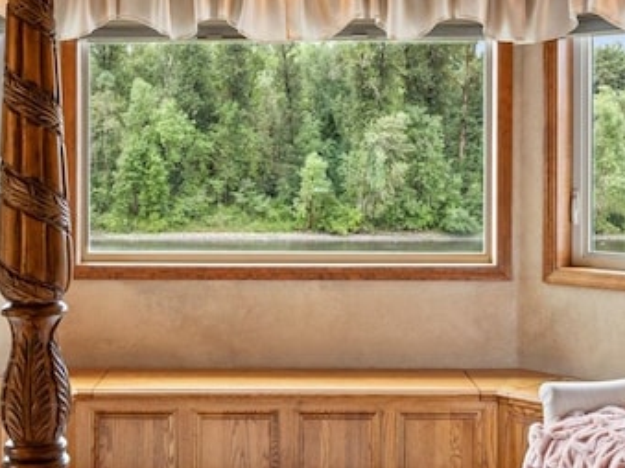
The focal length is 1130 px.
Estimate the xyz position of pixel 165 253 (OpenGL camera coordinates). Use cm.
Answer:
(-66, -9, -503)

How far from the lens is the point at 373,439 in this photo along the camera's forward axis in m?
4.48

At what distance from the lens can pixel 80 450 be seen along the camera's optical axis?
4.45 m

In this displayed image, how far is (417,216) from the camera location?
5.06 m

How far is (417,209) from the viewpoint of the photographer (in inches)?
199

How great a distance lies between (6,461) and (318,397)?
2.64m

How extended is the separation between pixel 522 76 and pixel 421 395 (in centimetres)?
148

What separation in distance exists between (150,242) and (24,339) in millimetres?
3206

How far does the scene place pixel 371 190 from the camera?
5.06 meters

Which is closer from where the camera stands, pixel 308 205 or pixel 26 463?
pixel 26 463

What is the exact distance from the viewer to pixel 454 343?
4975 mm

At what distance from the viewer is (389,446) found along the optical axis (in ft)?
14.7

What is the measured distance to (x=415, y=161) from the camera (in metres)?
5.05

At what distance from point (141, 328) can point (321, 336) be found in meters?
0.79

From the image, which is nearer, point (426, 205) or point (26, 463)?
point (26, 463)

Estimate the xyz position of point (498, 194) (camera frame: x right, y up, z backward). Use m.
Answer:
(0.81, 0.17, -4.95)

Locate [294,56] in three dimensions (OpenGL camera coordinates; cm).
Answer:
(-8, 79, -500)

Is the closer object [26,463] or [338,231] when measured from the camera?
[26,463]

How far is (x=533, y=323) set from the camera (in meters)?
4.95

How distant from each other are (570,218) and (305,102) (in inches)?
49.6

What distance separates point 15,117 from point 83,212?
3.19m
